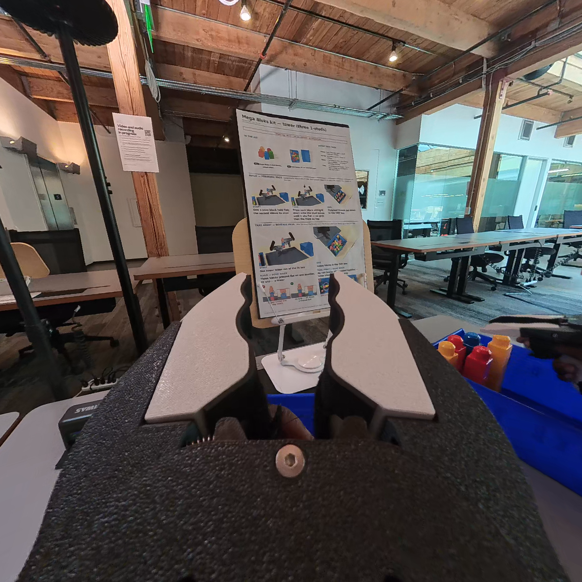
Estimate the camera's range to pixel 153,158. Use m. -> 2.19
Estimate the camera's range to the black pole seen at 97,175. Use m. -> 1.16
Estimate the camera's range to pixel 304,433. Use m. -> 0.25
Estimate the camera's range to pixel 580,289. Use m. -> 3.36
